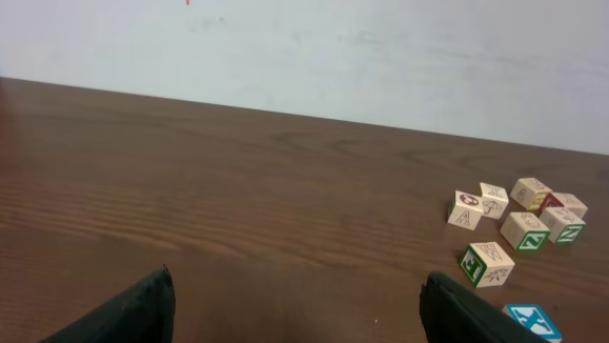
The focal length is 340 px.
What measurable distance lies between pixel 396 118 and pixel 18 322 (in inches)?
22.07

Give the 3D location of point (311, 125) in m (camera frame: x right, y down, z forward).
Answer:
(0.012, -0.078, 0.582)

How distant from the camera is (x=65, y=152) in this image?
1.411 ft

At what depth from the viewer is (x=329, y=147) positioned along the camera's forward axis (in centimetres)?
52.4

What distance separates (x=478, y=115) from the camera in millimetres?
600

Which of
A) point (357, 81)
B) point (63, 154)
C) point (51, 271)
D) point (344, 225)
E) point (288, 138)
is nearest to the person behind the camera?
point (51, 271)

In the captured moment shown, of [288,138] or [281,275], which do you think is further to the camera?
[288,138]

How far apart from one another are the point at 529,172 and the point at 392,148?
8.47 inches

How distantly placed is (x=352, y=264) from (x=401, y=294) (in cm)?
5.0

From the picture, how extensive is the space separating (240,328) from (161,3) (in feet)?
1.64

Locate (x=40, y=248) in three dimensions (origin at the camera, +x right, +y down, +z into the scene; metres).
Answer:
(-0.235, 0.069, 0.298)

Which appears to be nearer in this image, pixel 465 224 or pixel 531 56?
pixel 465 224

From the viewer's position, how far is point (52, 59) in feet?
1.91

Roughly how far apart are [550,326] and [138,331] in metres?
0.30

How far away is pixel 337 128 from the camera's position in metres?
0.59

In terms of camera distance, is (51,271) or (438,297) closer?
(438,297)

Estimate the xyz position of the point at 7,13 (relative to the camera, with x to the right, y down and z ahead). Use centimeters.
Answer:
(-48.8, -26.1, 54.7)

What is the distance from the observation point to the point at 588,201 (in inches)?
19.07

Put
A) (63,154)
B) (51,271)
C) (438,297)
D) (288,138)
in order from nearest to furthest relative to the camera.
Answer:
(438,297)
(51,271)
(63,154)
(288,138)

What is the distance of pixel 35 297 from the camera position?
25.9cm

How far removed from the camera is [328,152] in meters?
0.51

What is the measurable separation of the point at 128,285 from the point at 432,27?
1.743 ft

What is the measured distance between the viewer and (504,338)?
62 mm
